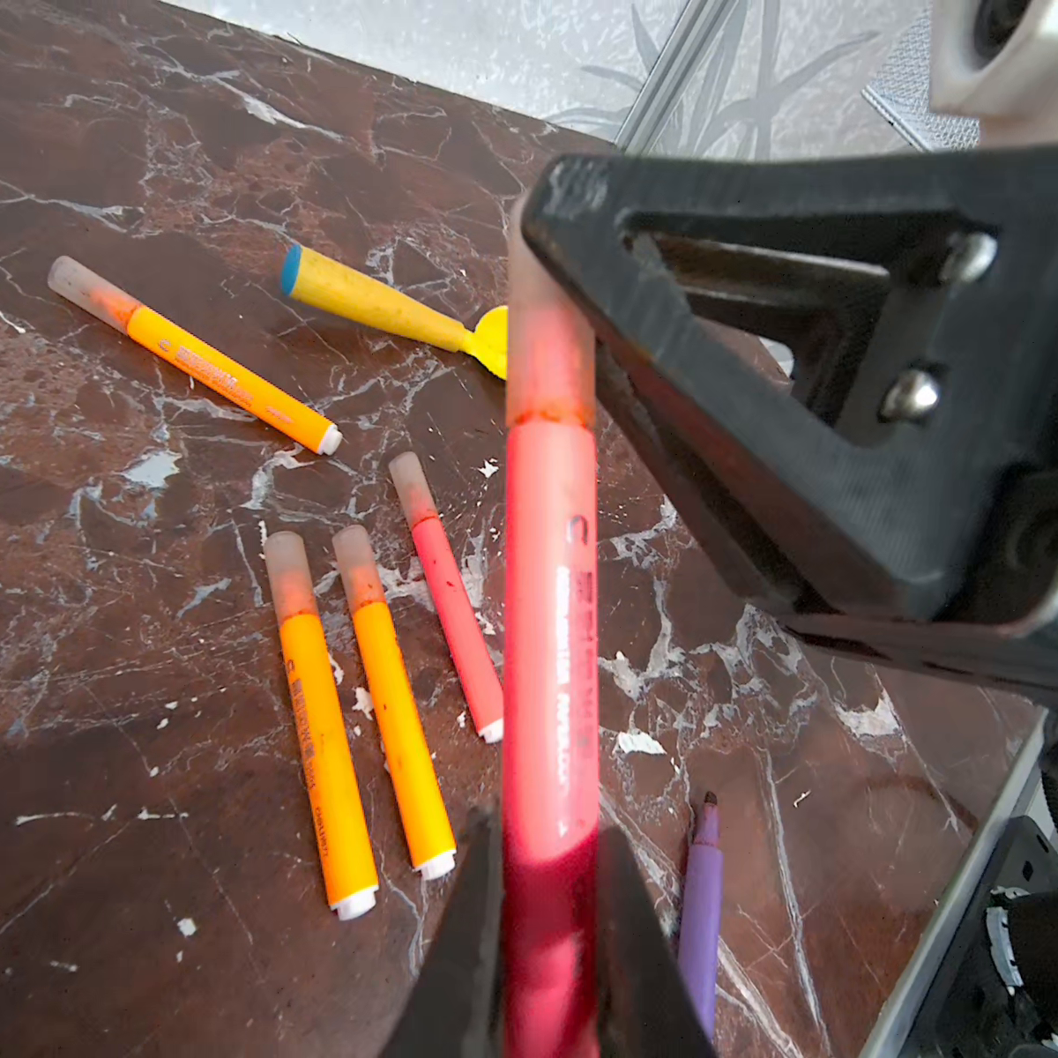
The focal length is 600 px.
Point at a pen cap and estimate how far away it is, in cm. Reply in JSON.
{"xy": [76, 280], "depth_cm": 25.8}
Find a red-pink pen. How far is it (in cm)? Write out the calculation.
Location: (552, 346)
Edge pixels: (505, 633), (595, 633)
Apparent size = 595 - 505 = 90 px
Real size ≈ 1.3 cm
Depth = focal length × real size / apparent size = 600 × 1.3 / 90 = 8.7 cm
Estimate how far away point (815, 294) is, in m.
0.11
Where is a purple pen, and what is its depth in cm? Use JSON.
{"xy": [699, 920], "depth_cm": 24.5}
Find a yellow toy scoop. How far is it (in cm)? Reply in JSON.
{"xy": [317, 280], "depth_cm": 30.4}
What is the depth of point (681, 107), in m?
0.72
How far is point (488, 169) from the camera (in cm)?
52.2
